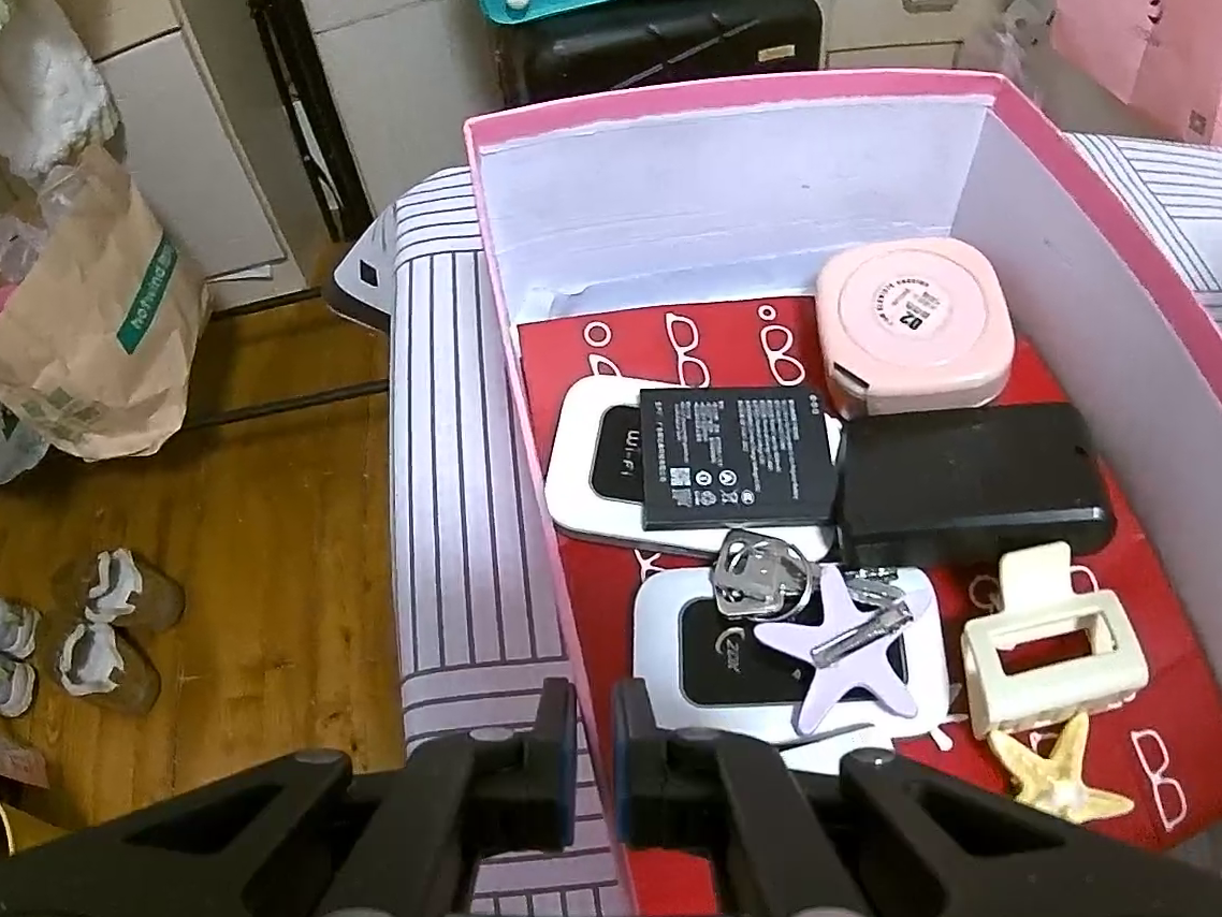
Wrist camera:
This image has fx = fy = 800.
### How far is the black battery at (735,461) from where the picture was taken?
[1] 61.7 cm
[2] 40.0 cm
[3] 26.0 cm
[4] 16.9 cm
[3] 26.0 cm

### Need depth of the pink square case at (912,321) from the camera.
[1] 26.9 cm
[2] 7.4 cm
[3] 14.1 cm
[1] 26.9 cm

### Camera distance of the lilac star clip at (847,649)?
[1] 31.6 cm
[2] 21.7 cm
[2] 21.7 cm

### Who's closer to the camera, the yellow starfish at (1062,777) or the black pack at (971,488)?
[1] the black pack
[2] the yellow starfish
[2] the yellow starfish

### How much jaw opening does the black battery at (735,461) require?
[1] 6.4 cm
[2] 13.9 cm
[1] 6.4 cm

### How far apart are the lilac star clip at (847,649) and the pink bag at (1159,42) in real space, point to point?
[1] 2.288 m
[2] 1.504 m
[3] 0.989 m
[3] 0.989 m

